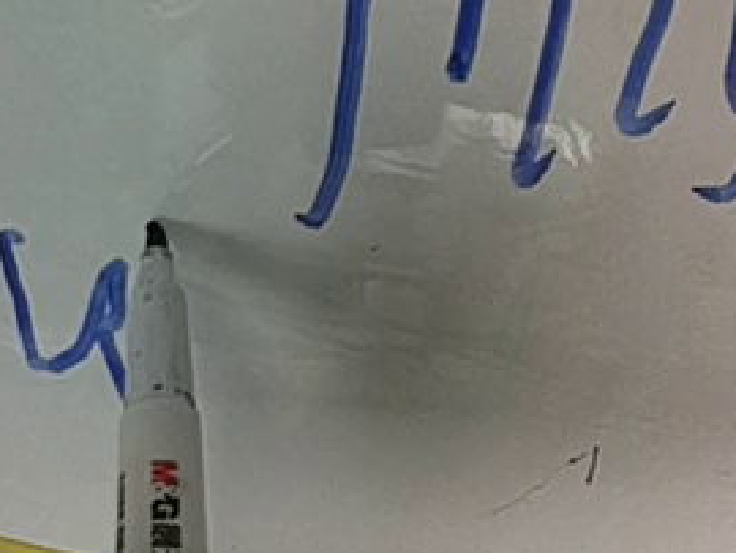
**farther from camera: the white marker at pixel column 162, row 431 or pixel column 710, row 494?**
Pixel column 710, row 494 lies farther out.

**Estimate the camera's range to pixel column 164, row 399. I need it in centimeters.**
Looks like 11.5 centimeters.

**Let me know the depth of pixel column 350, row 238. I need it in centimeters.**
14.2 centimeters from the camera.

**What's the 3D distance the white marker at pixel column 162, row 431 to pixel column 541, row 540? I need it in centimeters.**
About 10.1 centimeters, straight-line.

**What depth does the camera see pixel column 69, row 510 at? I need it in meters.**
Looks like 0.182 meters.

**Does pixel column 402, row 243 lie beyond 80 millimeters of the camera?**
Yes.

